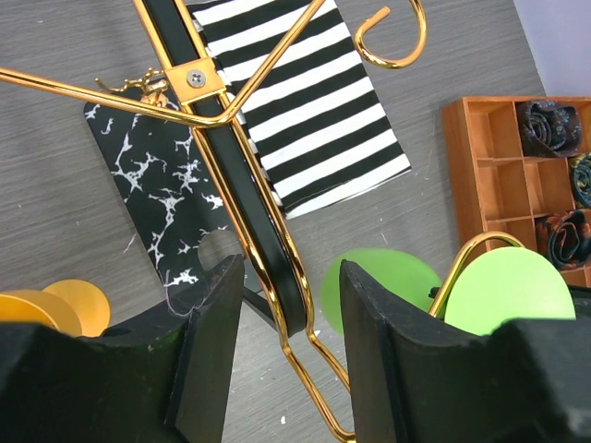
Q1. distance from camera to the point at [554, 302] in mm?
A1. 180

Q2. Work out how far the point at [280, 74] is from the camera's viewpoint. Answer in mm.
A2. 449

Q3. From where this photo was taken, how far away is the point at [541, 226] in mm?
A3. 492

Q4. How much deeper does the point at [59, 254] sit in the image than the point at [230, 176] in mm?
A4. 224

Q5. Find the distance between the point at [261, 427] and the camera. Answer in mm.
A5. 418

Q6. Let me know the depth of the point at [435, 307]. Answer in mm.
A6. 164

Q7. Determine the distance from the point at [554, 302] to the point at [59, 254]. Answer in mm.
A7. 421

